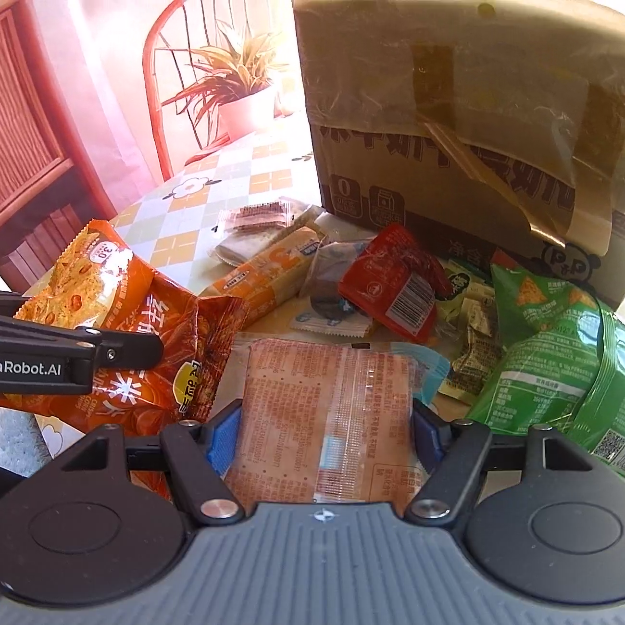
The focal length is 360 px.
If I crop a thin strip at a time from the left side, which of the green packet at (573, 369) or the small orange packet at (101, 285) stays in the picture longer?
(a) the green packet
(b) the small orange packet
a
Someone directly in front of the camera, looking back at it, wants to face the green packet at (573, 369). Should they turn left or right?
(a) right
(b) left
b
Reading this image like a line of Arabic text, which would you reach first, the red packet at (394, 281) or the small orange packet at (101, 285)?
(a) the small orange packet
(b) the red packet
b
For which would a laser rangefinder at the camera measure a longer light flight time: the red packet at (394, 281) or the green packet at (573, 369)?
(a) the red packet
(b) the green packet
a
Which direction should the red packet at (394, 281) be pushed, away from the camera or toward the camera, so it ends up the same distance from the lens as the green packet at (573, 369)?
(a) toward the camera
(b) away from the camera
a
